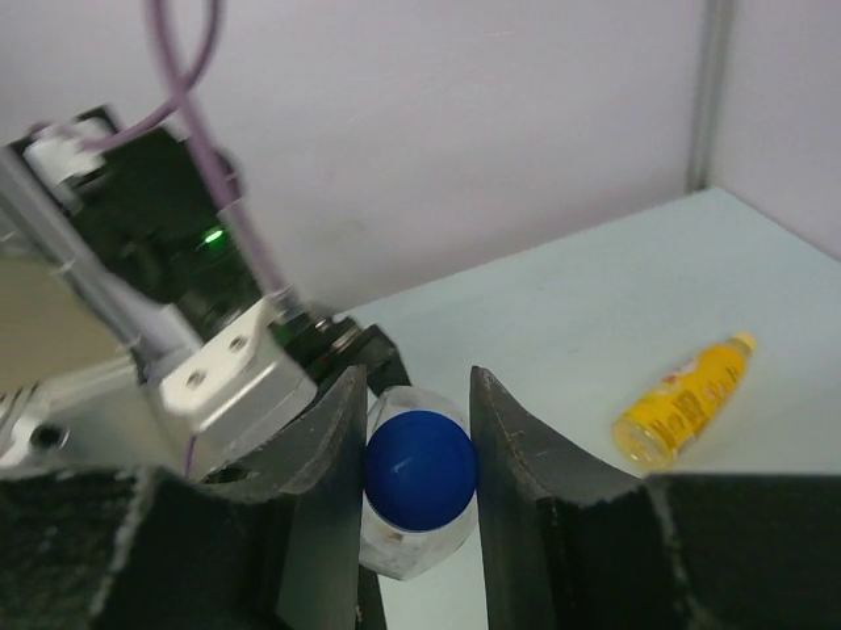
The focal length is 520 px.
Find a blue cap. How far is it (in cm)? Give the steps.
Location: (418, 456)
Opposite edges: (420, 410), (420, 530)
Apparent span = 530 - 410 = 120 px
Real span ≈ 2.8 cm
Depth = focal length * real span / apparent span = 520 * 2.8 / 120 = 12.1 cm
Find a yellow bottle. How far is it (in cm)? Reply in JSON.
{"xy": [666, 419], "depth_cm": 51.1}
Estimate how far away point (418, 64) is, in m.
0.71
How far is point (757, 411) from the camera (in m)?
0.56
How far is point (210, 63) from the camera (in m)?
0.65
